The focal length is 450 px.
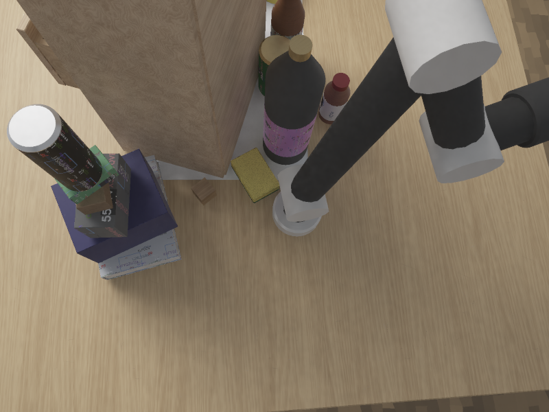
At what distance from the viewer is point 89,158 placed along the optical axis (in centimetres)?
52.4

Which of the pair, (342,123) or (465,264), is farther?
(465,264)

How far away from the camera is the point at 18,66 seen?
0.897m

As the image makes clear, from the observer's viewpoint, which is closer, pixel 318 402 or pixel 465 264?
pixel 318 402

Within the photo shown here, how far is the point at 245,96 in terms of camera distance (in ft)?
2.690

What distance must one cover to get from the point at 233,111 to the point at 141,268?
316mm

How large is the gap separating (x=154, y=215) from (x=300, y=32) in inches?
16.70

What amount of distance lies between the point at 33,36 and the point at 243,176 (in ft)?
1.273

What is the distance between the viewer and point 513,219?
851 millimetres

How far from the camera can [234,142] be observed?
2.755ft

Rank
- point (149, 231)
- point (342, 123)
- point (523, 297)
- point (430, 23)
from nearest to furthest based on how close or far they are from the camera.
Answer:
point (430, 23)
point (342, 123)
point (149, 231)
point (523, 297)

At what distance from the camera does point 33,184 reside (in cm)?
83.0

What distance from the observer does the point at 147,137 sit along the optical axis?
0.752 meters

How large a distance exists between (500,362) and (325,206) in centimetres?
42.5

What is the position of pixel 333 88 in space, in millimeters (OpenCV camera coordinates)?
(104, -208, 792)

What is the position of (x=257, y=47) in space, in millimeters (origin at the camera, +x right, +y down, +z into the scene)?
(-31, -284, 800)

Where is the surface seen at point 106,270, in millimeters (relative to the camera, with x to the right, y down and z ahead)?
(-284, 110, 755)

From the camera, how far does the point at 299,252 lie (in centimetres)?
81.5

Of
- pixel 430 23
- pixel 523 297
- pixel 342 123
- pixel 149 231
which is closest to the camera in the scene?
pixel 430 23

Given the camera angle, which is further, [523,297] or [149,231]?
[523,297]

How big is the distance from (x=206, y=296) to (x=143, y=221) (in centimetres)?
19.0

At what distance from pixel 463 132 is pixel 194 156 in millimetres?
469

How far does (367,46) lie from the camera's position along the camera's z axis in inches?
37.19
